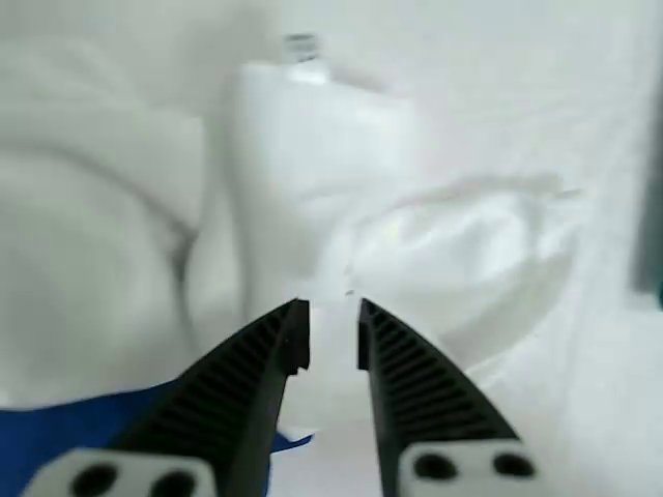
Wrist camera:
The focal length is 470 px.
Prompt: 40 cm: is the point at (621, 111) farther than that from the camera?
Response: no

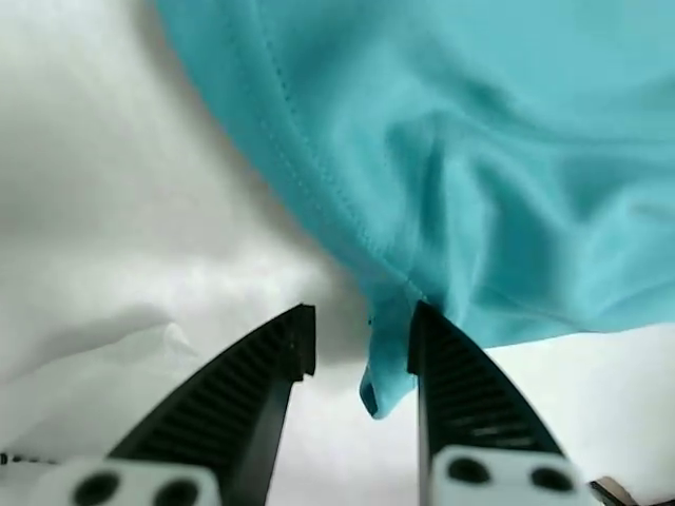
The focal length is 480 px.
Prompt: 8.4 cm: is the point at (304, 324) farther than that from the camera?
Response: yes

